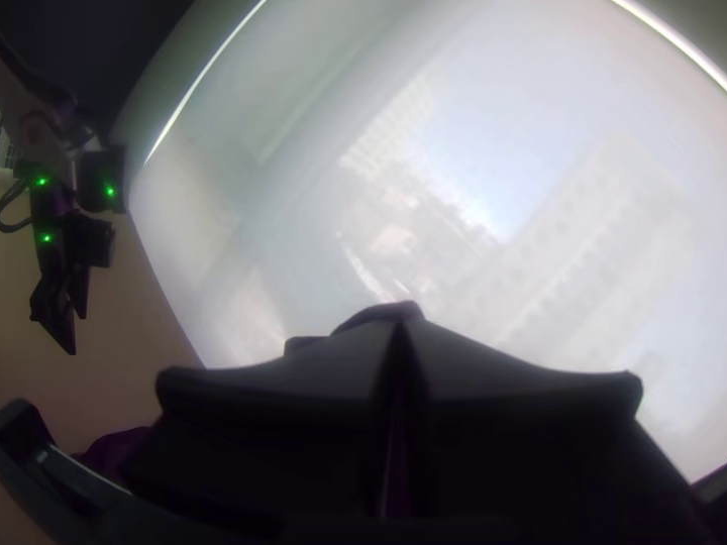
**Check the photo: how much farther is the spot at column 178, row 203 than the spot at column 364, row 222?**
The spot at column 178, row 203 sits 10.7 inches further back.

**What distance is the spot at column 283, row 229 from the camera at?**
Estimated at 32.2 inches.

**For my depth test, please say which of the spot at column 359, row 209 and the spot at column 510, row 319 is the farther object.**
The spot at column 359, row 209 is more distant.

